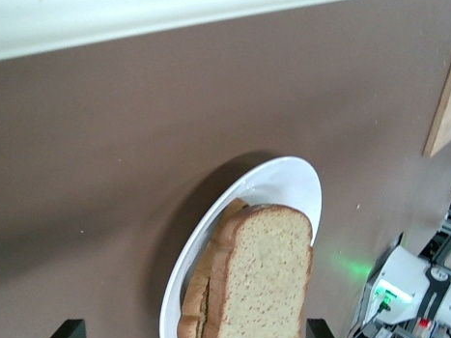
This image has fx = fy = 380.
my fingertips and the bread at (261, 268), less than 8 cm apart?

No.

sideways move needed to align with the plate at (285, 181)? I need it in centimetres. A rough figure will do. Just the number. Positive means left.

-7

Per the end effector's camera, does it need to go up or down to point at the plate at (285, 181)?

up

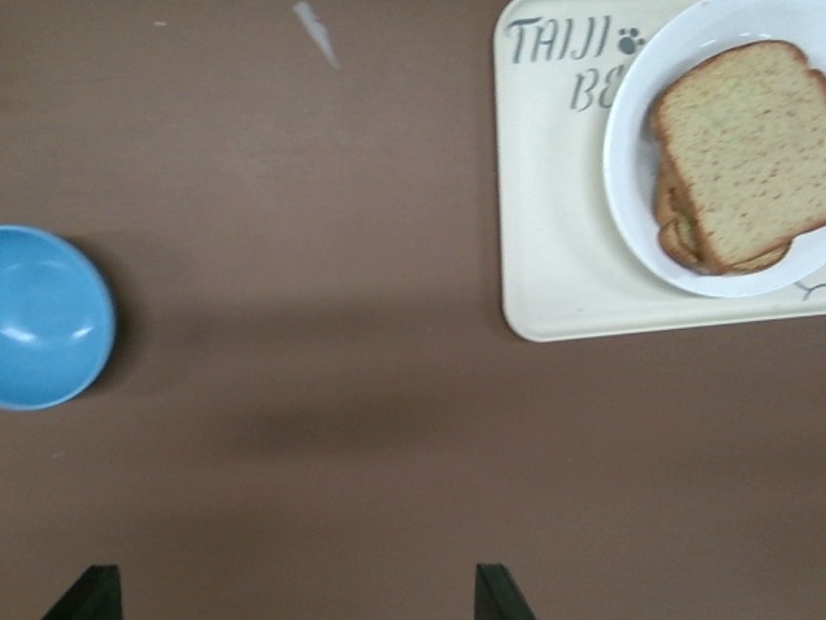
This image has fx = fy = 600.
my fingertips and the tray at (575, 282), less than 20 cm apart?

No.

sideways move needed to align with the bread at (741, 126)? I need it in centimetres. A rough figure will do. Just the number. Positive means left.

-29

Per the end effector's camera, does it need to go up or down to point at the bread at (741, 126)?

up

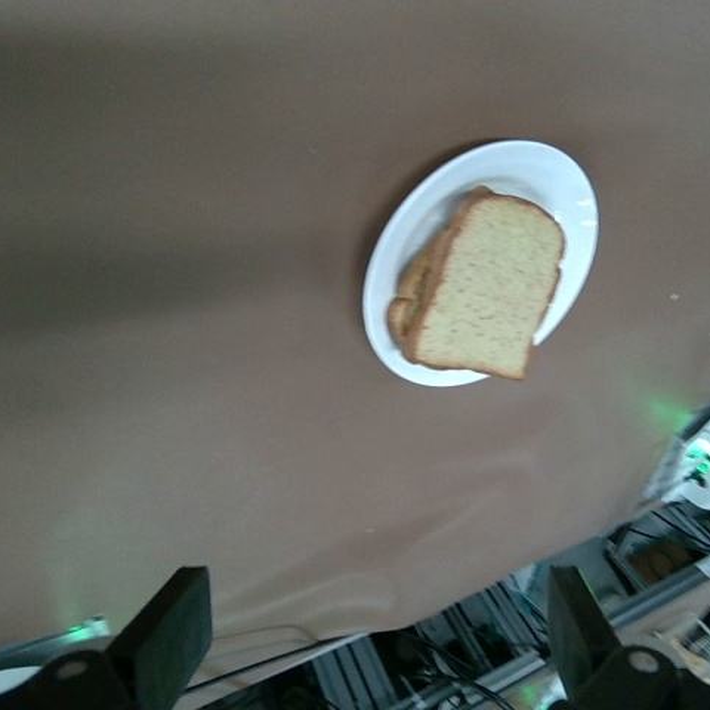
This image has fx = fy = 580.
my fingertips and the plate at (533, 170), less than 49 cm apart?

Yes.

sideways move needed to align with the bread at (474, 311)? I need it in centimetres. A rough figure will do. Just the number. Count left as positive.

-5

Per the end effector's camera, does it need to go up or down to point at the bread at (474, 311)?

up

